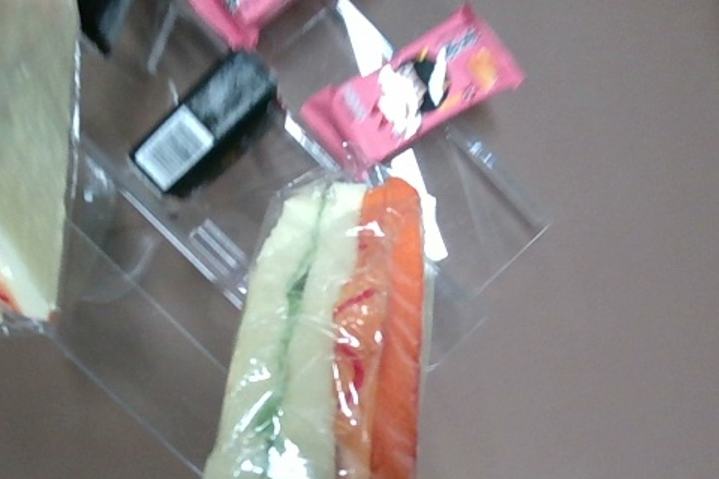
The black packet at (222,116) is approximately 1.4 inches in width.
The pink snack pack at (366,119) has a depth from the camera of 13.3 inches.
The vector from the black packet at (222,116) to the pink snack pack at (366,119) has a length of 4.2 inches.
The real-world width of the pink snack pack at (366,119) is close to 1.8 inches.
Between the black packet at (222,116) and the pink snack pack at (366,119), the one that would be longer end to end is the pink snack pack.
